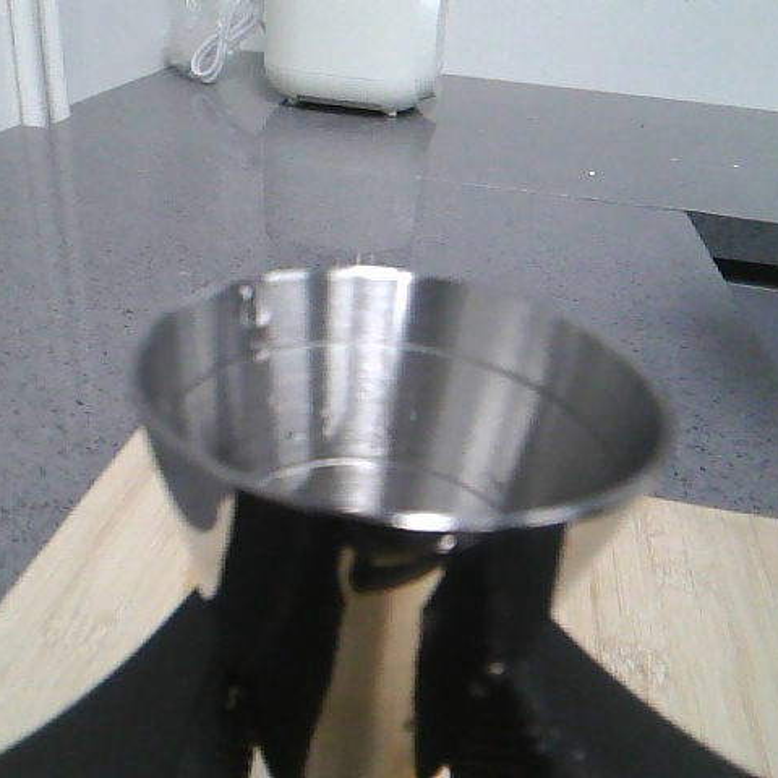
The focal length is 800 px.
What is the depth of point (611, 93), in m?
1.212
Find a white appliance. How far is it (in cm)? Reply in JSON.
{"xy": [334, 52], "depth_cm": 90.1}
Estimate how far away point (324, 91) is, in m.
0.922
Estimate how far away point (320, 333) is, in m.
0.110
